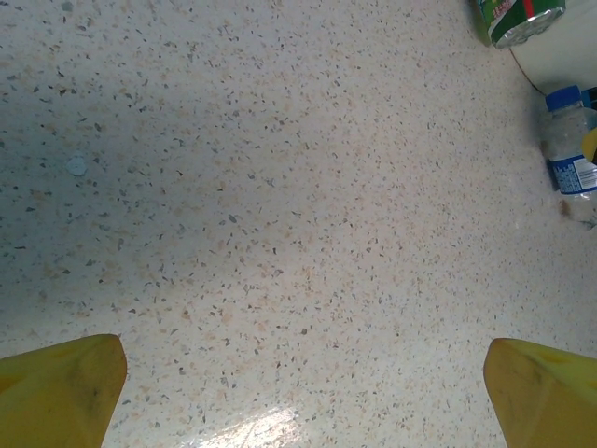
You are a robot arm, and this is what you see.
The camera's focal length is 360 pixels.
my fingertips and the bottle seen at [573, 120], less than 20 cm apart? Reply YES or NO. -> NO.
